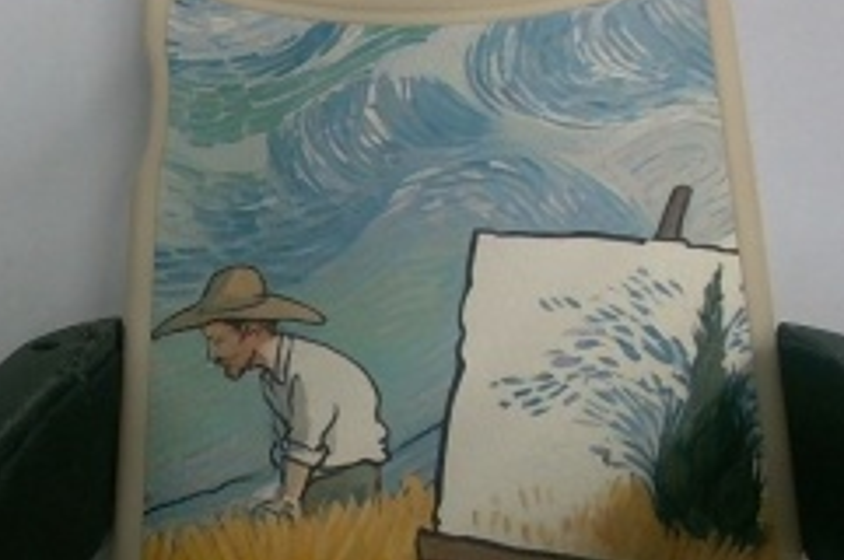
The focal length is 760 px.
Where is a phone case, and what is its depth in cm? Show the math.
Pixel: (457, 523)
Opposite edges: (127, 309), (768, 309)
Size in pixels = 768 - 127 = 641 px
Actual size ~ 7.1 cm
Distance = focal length * actual size / size in pixels = 760 * 7.1 / 641 = 8.4 cm
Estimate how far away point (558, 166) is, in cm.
8.8
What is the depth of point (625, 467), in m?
0.08
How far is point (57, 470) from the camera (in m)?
0.07
